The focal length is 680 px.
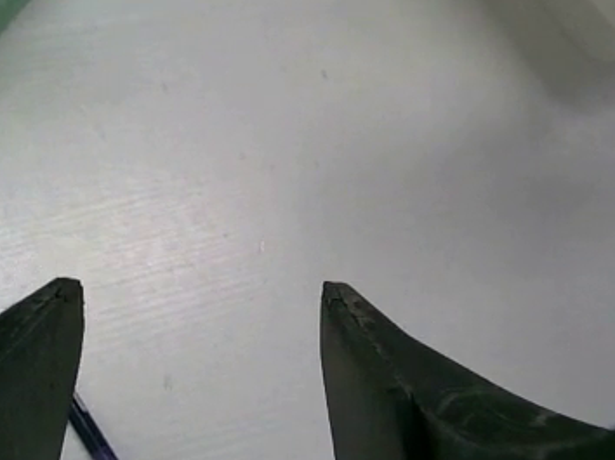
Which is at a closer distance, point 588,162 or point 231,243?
point 231,243

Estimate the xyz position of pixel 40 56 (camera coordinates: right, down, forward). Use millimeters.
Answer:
(-137, -90, 336)

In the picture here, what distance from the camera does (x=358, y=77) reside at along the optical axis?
0.391 metres

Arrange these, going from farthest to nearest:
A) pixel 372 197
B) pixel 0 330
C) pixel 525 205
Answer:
1. pixel 525 205
2. pixel 372 197
3. pixel 0 330

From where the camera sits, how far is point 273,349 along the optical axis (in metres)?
0.336

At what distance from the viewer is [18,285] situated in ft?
1.002

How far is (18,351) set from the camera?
0.100 metres

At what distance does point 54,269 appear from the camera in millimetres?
312

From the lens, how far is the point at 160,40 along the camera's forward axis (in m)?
0.359

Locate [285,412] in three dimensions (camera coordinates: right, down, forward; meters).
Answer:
(-0.011, 0.087, 0.330)

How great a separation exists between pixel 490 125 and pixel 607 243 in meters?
0.095

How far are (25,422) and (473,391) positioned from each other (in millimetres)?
68

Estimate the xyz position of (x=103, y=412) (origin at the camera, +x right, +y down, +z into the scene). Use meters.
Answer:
(-0.093, 0.083, 0.304)

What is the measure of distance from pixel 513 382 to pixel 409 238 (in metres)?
0.092

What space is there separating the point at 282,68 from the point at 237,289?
126mm

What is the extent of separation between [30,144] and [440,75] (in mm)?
234

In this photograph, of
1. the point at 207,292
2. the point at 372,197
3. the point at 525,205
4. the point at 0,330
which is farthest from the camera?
the point at 525,205

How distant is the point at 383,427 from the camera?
89 mm

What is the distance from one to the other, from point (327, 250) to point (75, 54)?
16.6 centimetres

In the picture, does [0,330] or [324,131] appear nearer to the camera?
[0,330]

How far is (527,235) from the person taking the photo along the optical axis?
398mm

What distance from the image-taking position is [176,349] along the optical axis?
32.1 centimetres
